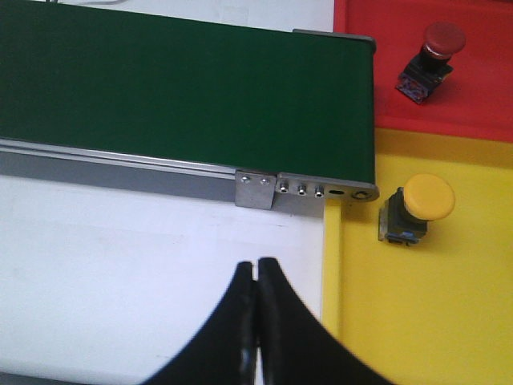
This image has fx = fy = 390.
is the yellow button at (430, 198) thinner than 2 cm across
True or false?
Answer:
false
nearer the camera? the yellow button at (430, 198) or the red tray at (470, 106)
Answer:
the yellow button
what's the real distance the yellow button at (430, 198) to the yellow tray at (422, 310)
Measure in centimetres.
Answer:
10.2 cm
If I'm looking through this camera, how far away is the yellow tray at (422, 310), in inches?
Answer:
13.1 in
